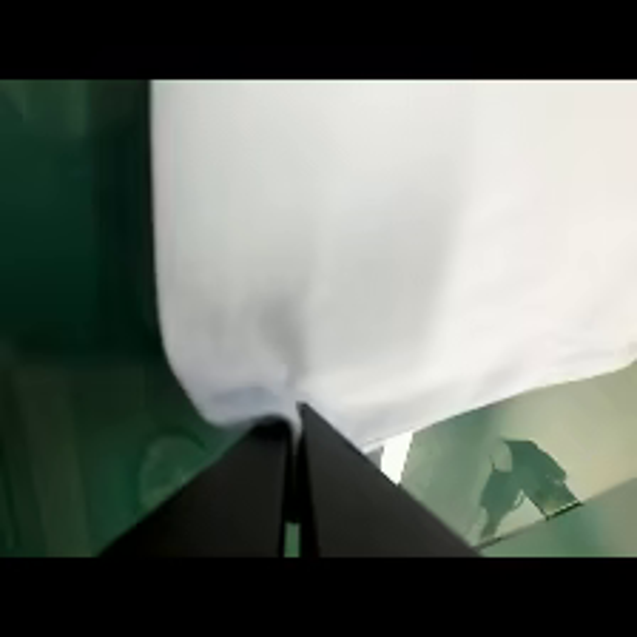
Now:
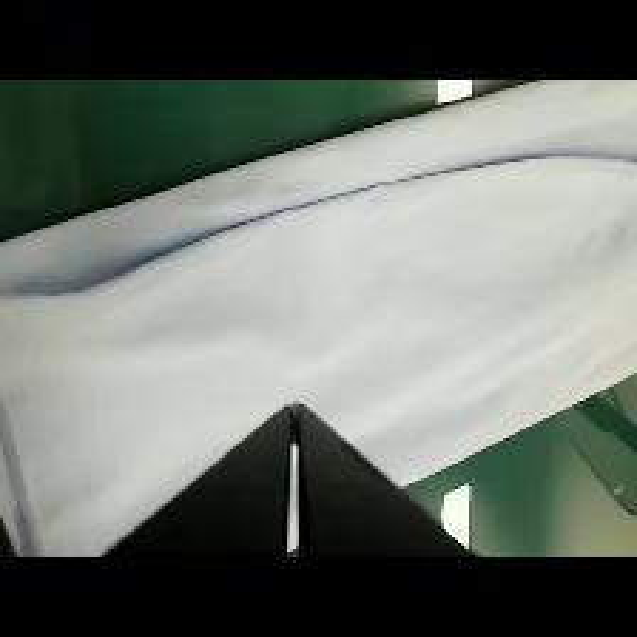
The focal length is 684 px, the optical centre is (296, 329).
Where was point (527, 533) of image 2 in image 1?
out of view
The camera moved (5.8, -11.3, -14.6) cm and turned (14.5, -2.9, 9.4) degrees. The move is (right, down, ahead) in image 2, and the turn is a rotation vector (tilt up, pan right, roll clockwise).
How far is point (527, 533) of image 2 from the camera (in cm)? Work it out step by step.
In image 1: out of view, so can't triangulate
Depth ≈ 44.5 cm
